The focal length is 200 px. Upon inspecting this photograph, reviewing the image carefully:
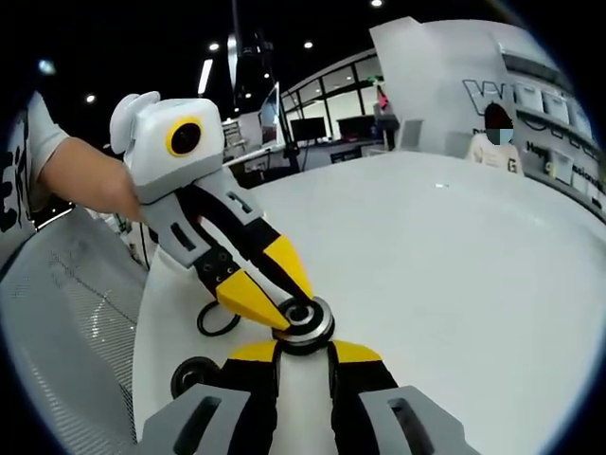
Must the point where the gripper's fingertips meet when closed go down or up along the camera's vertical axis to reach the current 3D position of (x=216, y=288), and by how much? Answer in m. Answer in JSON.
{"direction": "up", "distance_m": 0.033}

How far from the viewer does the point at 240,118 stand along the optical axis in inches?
144.25

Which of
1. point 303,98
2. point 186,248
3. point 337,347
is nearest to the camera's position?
point 337,347

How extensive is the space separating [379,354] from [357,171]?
0.518 metres

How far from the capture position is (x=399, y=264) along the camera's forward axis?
173 millimetres

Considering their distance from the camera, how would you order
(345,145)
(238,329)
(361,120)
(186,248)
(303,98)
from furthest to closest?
(303,98), (361,120), (345,145), (238,329), (186,248)

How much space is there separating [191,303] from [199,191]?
120mm

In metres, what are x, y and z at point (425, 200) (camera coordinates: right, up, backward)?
(0.198, 0.066, -0.283)

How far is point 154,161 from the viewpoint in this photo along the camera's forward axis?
91 mm

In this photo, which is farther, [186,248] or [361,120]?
[361,120]

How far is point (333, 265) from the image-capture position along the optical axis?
19.4cm

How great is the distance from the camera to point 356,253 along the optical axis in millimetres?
203

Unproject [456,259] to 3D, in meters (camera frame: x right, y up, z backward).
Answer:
(0.150, -0.019, -0.157)

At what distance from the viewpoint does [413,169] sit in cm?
47.9

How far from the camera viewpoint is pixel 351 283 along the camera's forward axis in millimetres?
168

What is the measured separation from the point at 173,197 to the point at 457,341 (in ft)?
0.737

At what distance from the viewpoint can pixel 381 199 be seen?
12.54 inches

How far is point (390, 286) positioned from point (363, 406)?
121mm

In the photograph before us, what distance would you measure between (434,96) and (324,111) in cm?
254.1

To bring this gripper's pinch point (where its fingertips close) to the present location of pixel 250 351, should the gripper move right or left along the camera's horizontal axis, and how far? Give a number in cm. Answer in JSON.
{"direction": "left", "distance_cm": 3.1}

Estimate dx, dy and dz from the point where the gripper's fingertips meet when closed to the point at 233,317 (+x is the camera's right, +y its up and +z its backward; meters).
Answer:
(-0.066, -0.005, -0.032)

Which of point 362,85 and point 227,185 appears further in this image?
point 362,85

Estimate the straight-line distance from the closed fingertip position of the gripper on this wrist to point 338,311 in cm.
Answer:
3.0

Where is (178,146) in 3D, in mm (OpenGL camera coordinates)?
(-82, 61, -100)

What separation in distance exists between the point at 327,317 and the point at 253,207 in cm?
9.6

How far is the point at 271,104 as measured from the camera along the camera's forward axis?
2.170 ft

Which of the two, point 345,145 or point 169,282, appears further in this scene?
point 345,145
